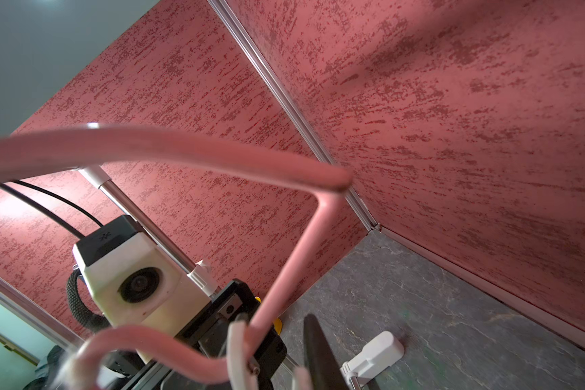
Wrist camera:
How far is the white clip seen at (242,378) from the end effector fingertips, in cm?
3.0
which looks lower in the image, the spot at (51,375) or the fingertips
the spot at (51,375)
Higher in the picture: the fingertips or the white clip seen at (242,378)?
the fingertips
